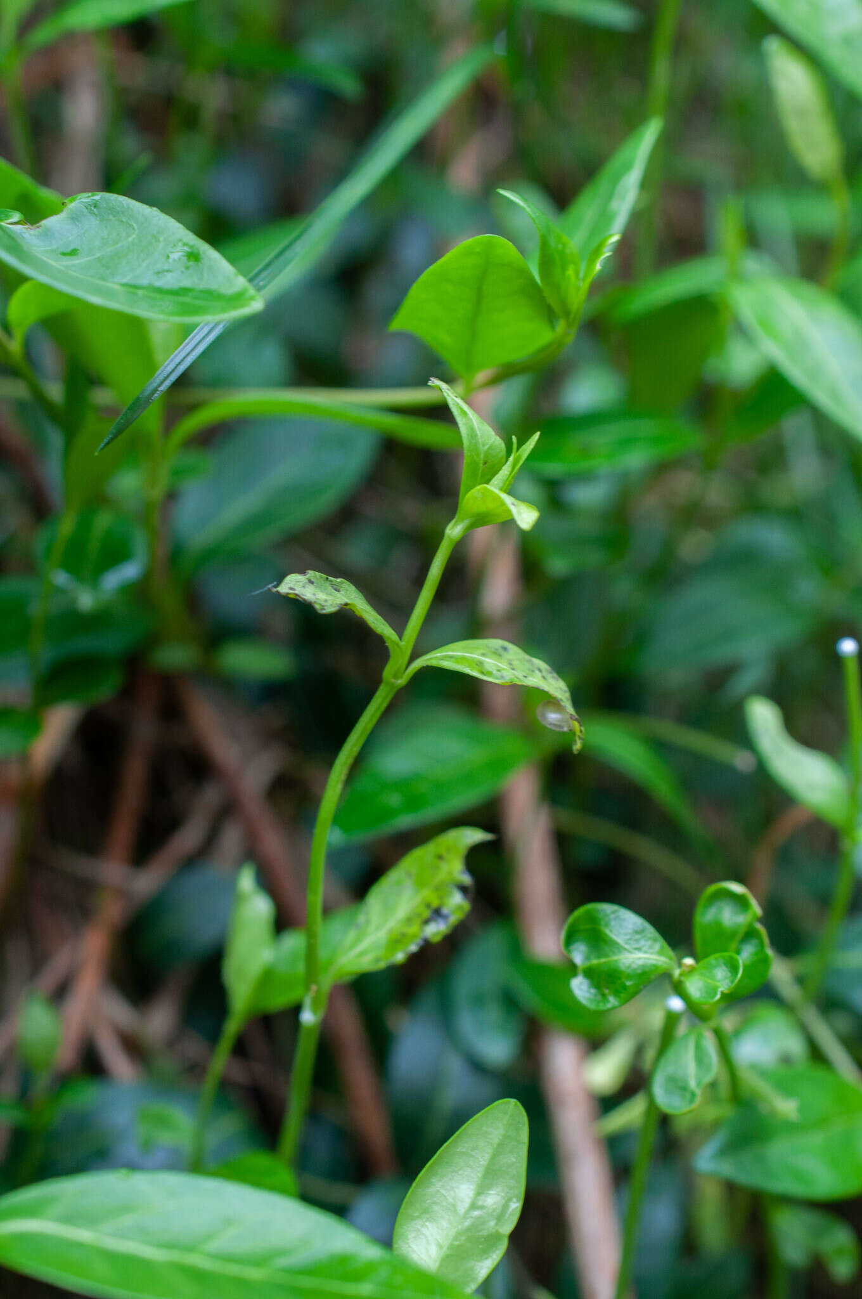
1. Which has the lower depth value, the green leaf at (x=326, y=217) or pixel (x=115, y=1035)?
The green leaf at (x=326, y=217)
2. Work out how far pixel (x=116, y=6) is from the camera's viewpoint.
0.308 m
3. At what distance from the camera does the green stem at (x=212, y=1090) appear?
0.263 m
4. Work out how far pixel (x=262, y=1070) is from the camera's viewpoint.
0.392 m
